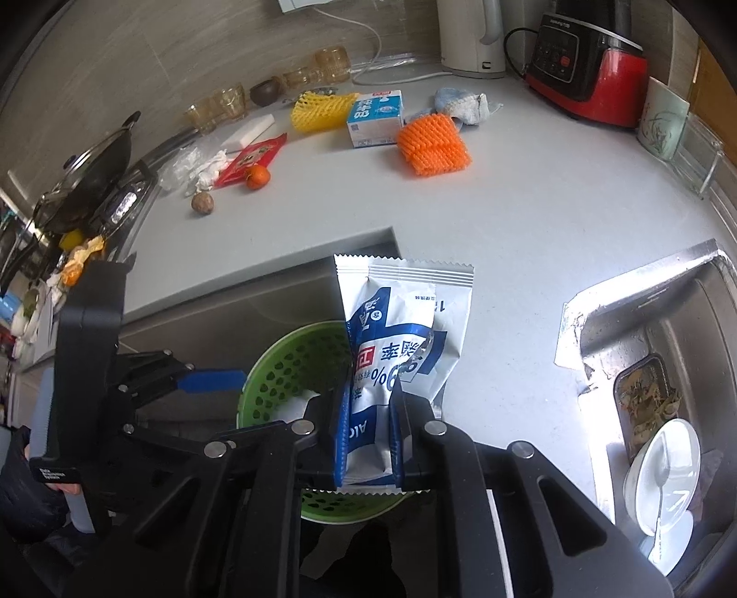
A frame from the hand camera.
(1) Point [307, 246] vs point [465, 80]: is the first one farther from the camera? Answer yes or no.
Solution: no
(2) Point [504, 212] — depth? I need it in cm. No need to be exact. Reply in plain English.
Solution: Close to 23 cm.
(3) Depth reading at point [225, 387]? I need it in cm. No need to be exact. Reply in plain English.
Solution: It's about 20 cm away.
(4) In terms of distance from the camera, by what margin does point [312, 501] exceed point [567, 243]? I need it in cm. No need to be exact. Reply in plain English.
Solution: by 11 cm
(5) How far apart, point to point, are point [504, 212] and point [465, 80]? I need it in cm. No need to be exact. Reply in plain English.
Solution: Around 42 cm, point to point.
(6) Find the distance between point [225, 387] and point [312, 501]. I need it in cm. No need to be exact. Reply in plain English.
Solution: About 23 cm.
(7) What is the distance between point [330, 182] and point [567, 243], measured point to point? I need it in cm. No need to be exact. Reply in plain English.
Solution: Close to 25 cm.
